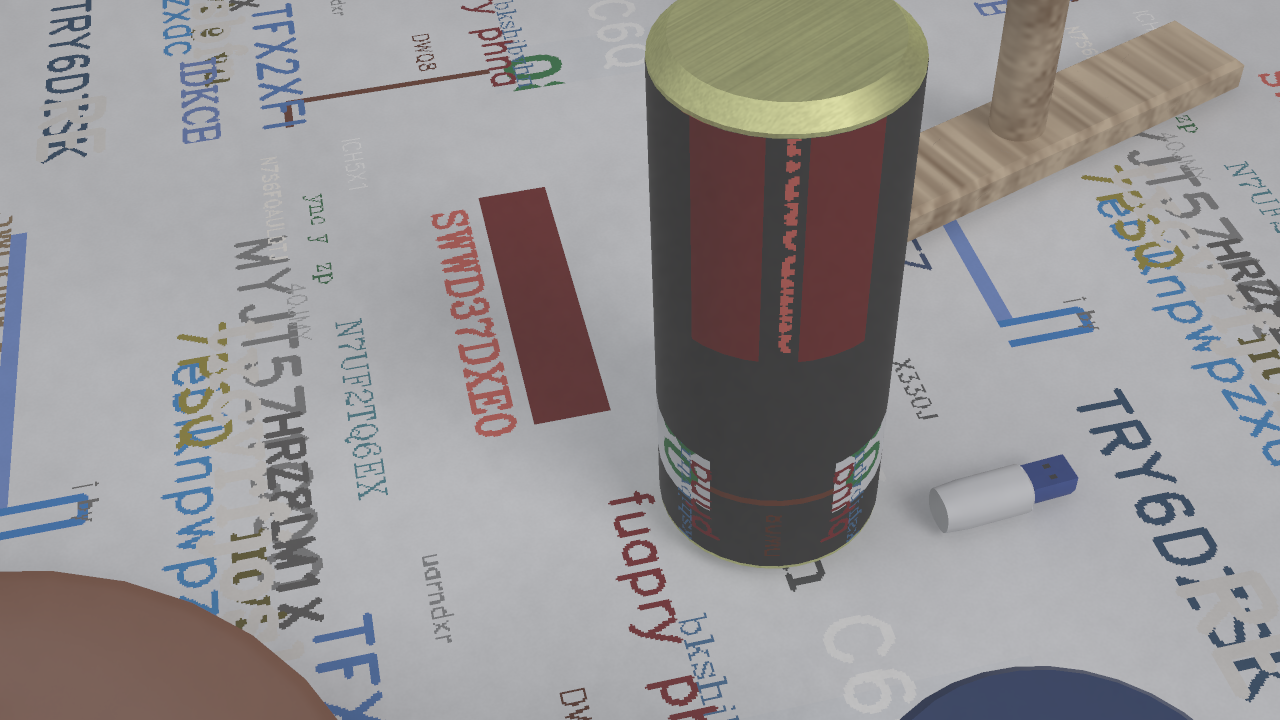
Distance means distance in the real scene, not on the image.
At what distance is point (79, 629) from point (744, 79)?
0.189 metres

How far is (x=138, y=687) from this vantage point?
0.336 m

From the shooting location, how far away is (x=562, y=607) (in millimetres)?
364

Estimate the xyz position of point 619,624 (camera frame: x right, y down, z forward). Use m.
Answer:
(-0.005, 0.061, 0.361)

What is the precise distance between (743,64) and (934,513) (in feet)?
0.459

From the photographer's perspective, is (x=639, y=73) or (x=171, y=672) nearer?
(x=171, y=672)

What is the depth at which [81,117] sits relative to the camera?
0.505 m

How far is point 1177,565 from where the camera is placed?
367mm

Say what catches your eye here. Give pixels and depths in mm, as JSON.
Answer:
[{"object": "can", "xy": [778, 263], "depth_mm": 297}]

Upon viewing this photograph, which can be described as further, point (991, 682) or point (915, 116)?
point (915, 116)

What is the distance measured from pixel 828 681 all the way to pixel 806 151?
13.0cm

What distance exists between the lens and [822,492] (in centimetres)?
34.9

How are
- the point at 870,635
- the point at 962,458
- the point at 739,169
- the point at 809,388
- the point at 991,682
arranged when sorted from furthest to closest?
the point at 962,458
the point at 870,635
the point at 809,388
the point at 739,169
the point at 991,682

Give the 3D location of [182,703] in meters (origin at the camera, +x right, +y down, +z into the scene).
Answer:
(-0.097, 0.073, 0.332)

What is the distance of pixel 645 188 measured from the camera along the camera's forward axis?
0.471 metres

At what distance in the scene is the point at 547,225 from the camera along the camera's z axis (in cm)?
46.0

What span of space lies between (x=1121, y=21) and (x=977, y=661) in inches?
10.43

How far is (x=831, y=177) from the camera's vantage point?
284mm
